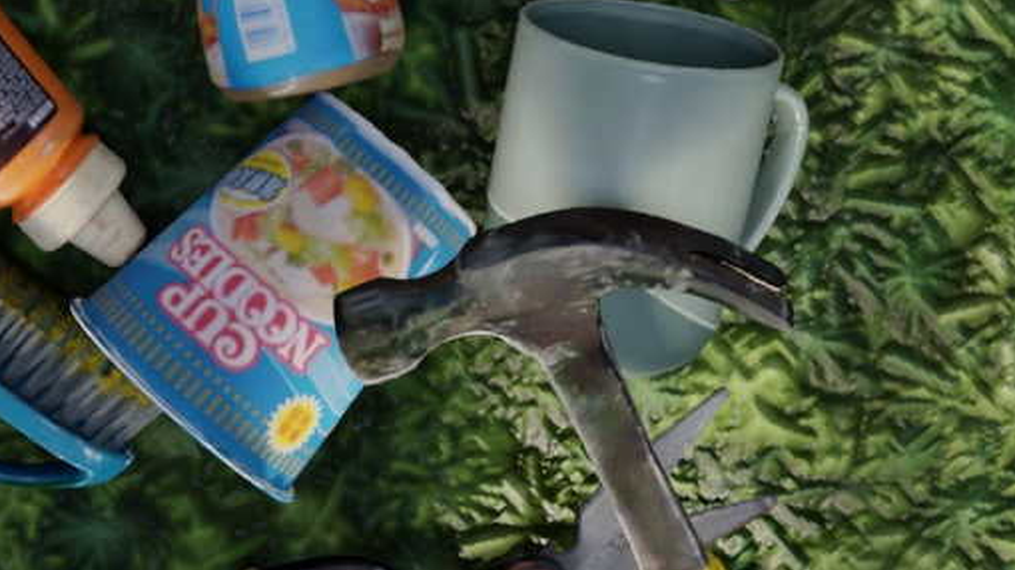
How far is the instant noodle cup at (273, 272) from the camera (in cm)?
60.1
